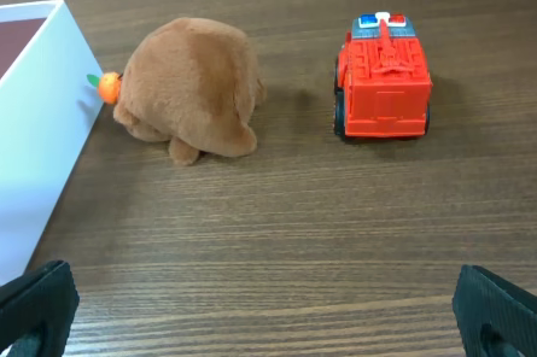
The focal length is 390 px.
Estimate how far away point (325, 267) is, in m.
0.228
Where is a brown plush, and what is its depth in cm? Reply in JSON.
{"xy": [191, 95], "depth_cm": 25.5}
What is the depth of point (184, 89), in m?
0.254
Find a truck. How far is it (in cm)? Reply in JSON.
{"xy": [381, 68], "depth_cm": 23.8}
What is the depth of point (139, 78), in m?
0.261
